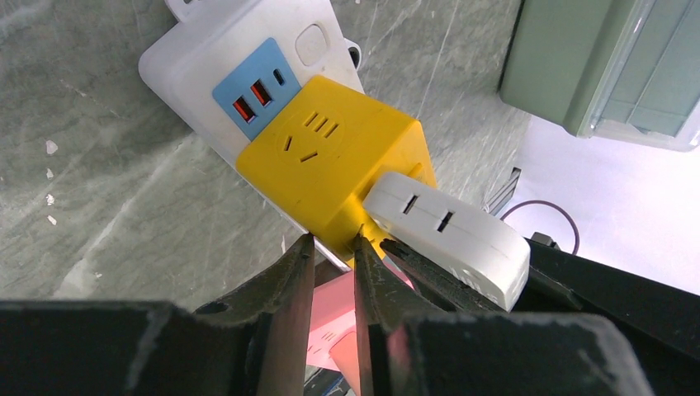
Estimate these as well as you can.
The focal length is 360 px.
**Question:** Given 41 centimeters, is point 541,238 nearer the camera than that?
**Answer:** yes

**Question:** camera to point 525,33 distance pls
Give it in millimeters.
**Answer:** 410

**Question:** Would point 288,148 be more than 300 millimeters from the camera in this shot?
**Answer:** no

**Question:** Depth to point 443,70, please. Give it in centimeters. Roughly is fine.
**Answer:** 33

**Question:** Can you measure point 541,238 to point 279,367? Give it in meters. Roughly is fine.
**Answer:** 0.16

